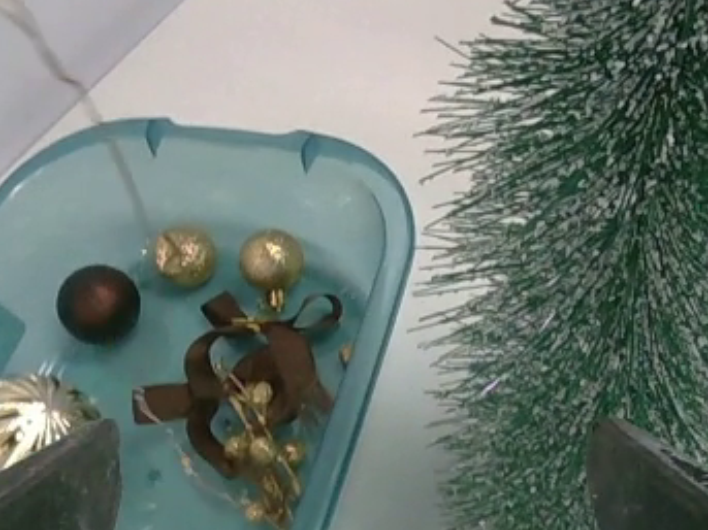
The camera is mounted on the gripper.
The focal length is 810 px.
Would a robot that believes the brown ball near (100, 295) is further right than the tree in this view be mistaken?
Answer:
Yes
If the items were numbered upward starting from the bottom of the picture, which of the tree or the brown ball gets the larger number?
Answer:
The tree
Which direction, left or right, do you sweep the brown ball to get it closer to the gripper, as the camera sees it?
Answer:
Right
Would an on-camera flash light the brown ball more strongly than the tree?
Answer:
No
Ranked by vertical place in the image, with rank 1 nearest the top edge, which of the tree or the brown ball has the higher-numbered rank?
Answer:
The brown ball
